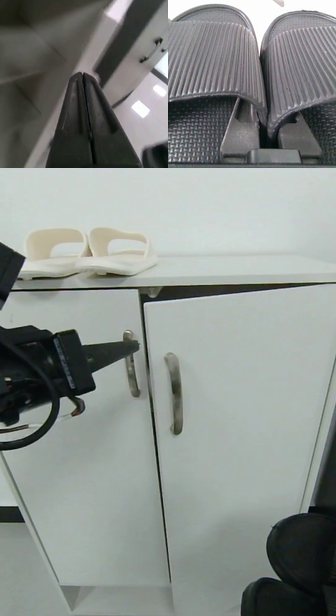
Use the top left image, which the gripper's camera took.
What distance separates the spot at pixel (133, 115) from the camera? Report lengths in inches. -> The spot at pixel (133, 115) sits about 53.3 inches away.
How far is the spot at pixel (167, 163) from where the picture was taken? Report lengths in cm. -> It's 30.7 centimetres away.
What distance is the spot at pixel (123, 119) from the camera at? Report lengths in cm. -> Around 126.5 centimetres.
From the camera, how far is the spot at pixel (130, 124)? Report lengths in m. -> 1.267 metres, roughly.
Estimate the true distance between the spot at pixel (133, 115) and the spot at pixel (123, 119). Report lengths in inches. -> Somewhere around 5.0 inches.
